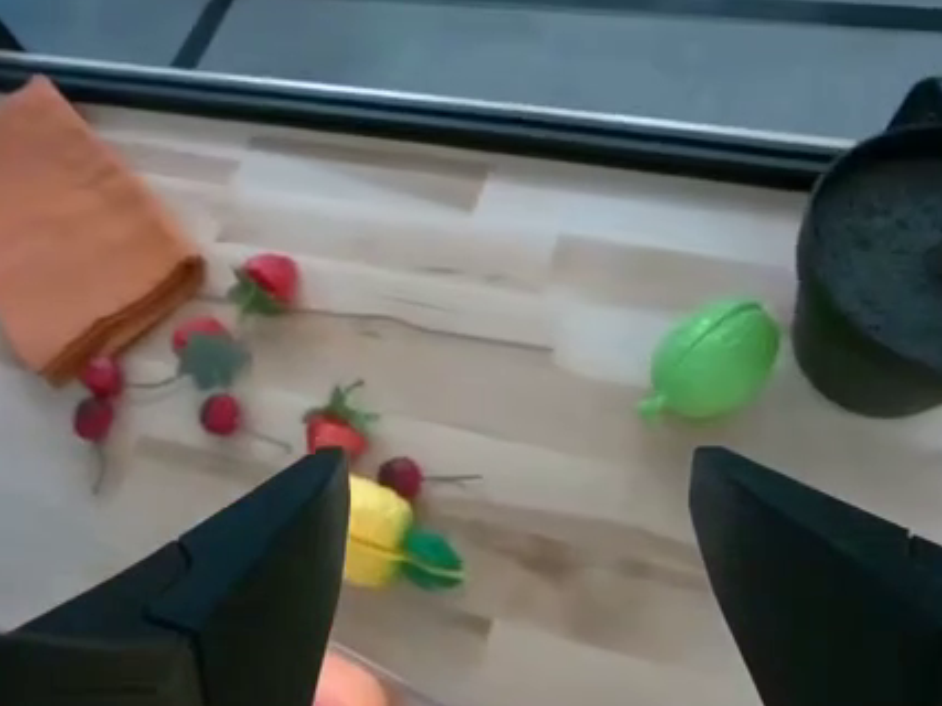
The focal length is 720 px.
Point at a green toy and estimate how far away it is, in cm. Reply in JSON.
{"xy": [711, 365], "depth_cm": 33.6}
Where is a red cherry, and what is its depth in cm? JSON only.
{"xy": [221, 415], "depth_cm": 39.3}
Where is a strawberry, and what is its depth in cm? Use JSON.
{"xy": [338, 424], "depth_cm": 37.1}
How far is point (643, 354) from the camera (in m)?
0.390
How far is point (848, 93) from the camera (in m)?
1.529
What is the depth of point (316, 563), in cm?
8.5
